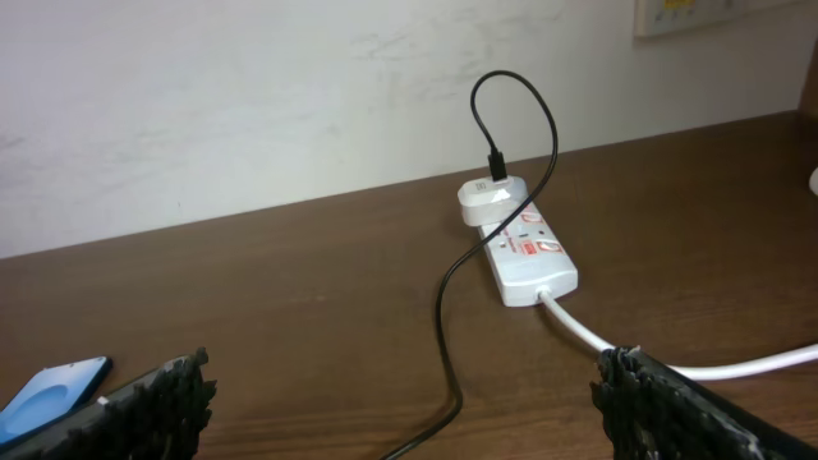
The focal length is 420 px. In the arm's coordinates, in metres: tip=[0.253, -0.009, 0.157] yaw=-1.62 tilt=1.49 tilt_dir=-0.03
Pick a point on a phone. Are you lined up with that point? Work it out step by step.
Phone: pixel (64, 385)
Where the gripper would land if it went straight down: below the picture
Offset right in the picture ≈ -0.339 m
Offset up in the picture ≈ 0.180 m
Picture right, in the arm's axes = (cos(yaw), sin(yaw)) = (cos(-1.62), sin(-1.62)) = (-0.049, -0.999)
Picture up, in the arm's axes = (-sin(yaw), cos(yaw)) = (0.999, -0.049)
Move = offset right × picture right + offset up × picture up = -0.339 × (-0.049, -0.999) + 0.180 × (0.999, -0.049) = (0.196, 0.330) m
New position = tip + move = (0.253, -0.009) + (0.196, 0.330) = (0.449, 0.321) m
Distance to move = √(0.196² + 0.330²) = 0.384 m
Lined up (within 0.02 m)? 0.384 ≥ 0.02, so no
